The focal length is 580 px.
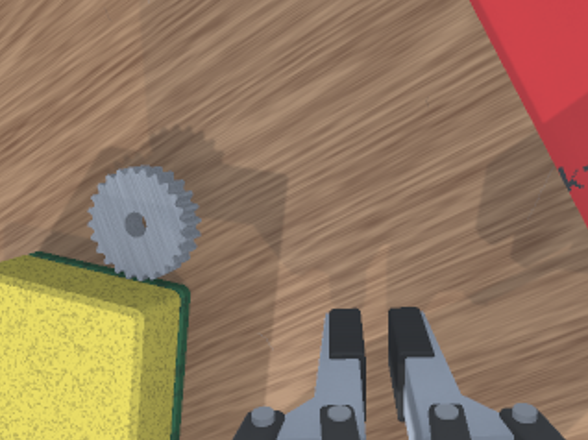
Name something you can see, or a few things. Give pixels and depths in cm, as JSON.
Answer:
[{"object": "gear", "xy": [128, 228], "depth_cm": 20.9}, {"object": "sponge", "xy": [74, 418], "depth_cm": 20.3}]

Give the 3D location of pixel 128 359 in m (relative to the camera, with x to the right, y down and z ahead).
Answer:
(-0.053, 0.044, 0.190)

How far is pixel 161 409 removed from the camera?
209mm

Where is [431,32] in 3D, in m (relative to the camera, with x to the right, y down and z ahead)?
(0.041, -0.056, 0.170)

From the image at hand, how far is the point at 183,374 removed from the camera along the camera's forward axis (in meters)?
0.220

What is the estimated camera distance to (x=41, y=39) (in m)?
0.220

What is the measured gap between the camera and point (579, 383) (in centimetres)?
17.2

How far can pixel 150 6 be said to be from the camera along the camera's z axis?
20.1 cm

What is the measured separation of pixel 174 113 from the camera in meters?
0.205

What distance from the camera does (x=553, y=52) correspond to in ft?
0.526

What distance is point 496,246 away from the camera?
17.4cm
